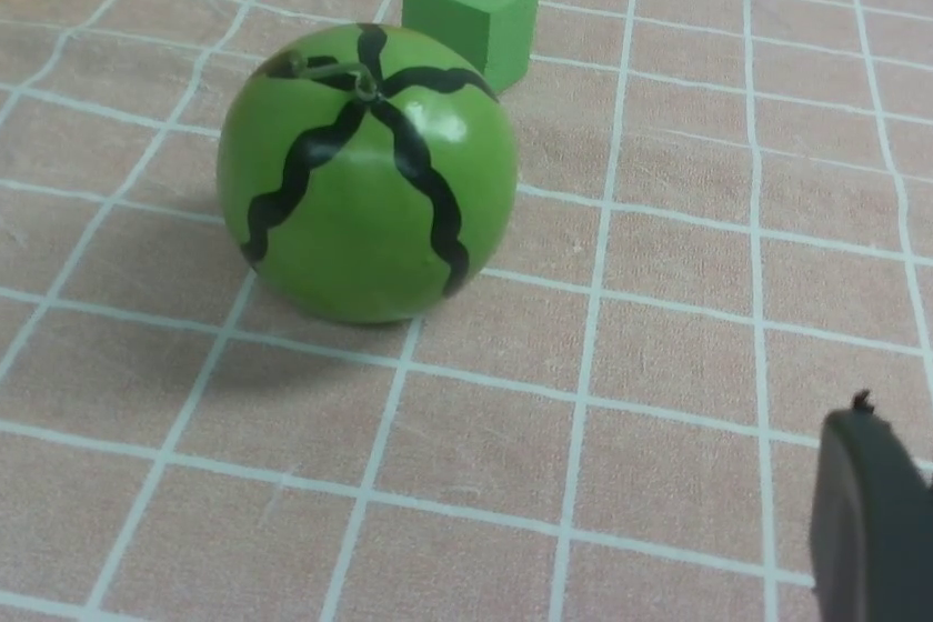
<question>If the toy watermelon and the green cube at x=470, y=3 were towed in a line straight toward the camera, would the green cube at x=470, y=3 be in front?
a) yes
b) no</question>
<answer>b</answer>
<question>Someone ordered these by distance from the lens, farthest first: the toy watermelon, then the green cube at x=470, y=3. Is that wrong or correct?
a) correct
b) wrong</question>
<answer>b</answer>
